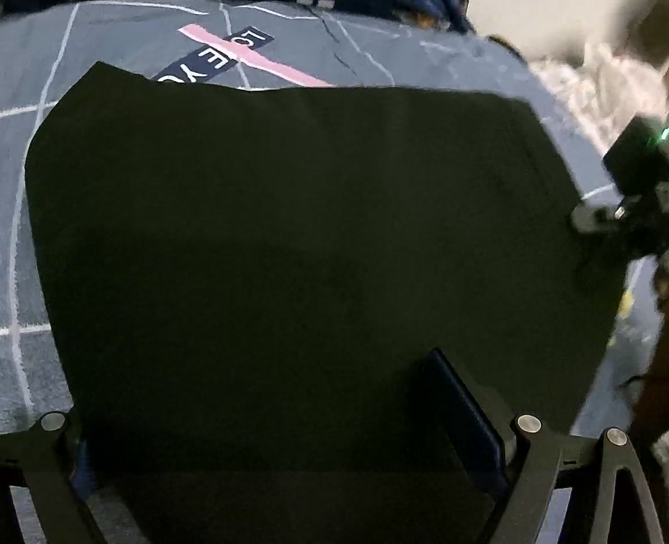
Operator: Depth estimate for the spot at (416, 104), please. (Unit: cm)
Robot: 19.1 cm
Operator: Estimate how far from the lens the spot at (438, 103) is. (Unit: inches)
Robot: 7.8 in
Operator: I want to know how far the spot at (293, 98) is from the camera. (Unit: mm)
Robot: 163 mm
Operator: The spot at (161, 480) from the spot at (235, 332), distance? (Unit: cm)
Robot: 5.5 cm
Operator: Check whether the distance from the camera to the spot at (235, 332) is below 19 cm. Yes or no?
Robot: yes
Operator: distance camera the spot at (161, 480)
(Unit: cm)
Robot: 8.4 cm
